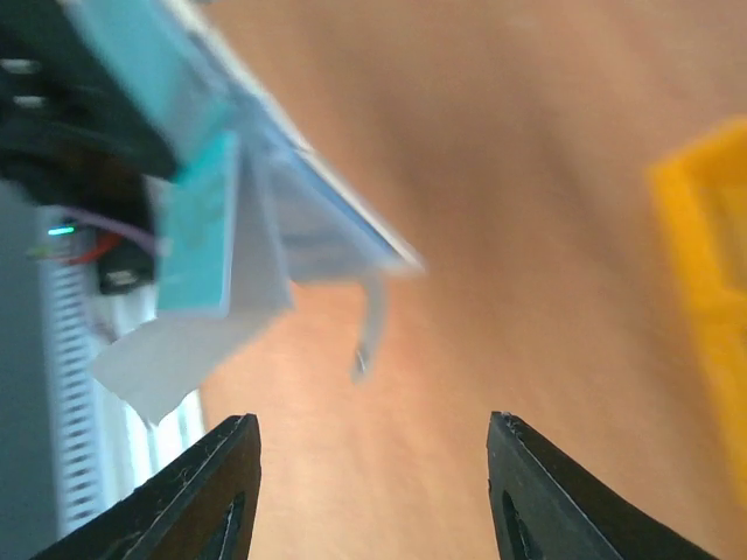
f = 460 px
For alignment with the teal credit card at pixel x=199, y=207, what lateral step should the arm take? Use cm.
6.2 to the left
Looking at the wrist camera feed, what's the up/down separation between the teal credit card at pixel x=199, y=207 and the gripper's pointing line? Use cm.
2.3 up
How far ahead along the tool axis is the teal credit card at pixel x=199, y=207 from the TCP? Use cm. Digits only.
8.6
